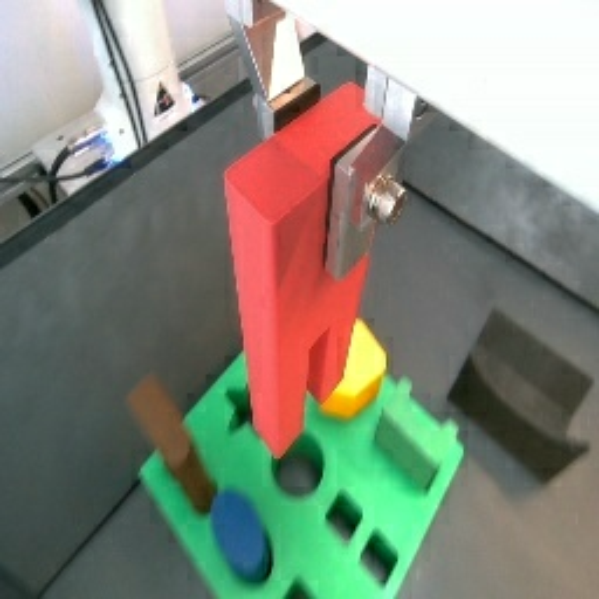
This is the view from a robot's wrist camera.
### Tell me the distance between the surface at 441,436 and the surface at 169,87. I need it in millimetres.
515 mm.

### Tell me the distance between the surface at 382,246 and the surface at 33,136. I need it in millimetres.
690 mm.

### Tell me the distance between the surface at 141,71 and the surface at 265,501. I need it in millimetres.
460 mm.

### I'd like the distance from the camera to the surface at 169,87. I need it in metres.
0.553 m.

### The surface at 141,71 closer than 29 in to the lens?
Yes.

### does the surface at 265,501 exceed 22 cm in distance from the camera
Yes.

